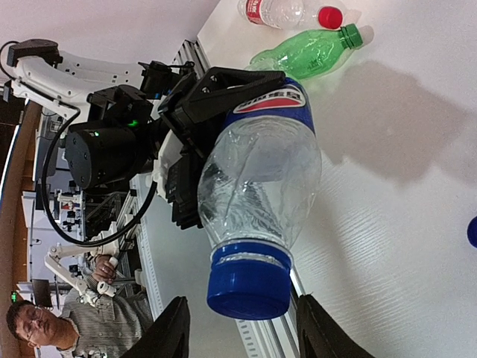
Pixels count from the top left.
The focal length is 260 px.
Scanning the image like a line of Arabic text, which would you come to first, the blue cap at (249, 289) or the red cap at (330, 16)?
the red cap
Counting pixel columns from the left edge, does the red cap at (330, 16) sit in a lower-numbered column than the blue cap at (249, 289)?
no
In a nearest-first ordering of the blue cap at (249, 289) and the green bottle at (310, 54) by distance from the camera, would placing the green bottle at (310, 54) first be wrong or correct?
wrong
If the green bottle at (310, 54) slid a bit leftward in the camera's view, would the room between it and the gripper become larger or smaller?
smaller
